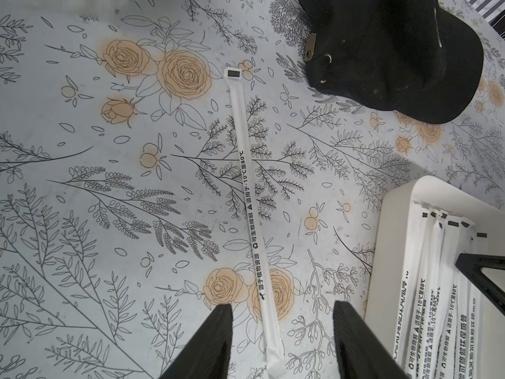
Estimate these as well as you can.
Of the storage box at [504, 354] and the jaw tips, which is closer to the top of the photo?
The jaw tips
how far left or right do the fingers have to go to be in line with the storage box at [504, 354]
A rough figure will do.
Right: 24 centimetres
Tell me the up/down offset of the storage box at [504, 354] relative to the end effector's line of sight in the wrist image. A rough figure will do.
Down: 16 centimetres
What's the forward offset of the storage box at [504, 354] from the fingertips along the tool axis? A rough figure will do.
7 centimetres
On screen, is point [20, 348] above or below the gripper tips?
Below
